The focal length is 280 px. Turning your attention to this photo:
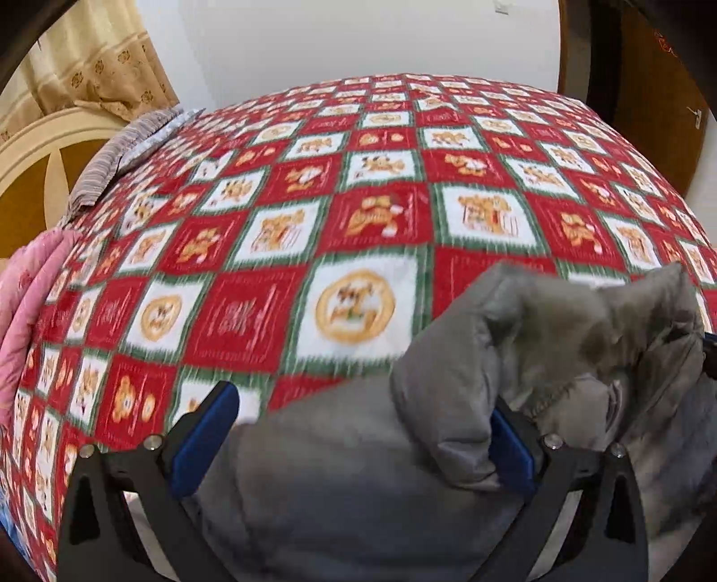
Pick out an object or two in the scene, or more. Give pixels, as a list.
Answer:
- striped pillow (110, 155)
- pink blanket (32, 305)
- cream headboard (41, 148)
- grey quilted puffer jacket (359, 484)

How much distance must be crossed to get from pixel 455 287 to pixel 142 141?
42.93 inches

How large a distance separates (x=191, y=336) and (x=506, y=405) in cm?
21.7

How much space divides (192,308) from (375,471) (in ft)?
0.659

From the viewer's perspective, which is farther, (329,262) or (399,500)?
(329,262)

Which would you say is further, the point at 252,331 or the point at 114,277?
the point at 114,277

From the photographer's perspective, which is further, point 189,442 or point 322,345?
point 322,345

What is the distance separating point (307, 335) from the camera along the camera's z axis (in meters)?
0.168

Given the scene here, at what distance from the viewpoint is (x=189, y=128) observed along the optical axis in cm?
71.8

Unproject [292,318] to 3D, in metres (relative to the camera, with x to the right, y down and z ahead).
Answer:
(-0.038, 0.009, 0.181)

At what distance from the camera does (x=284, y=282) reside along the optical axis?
0.672ft

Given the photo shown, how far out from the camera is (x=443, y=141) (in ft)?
0.978

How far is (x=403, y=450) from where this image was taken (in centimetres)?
9.0

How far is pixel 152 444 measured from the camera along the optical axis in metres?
0.058

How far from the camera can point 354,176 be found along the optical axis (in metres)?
0.268

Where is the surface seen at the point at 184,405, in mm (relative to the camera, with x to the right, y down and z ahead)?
(-120, 72, 165)

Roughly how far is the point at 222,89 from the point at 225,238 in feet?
6.455

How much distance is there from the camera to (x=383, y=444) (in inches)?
3.66
